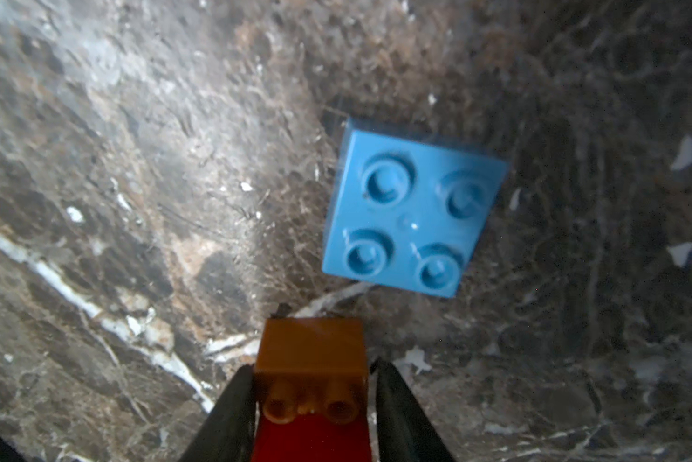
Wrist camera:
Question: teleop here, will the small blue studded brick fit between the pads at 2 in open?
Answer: yes

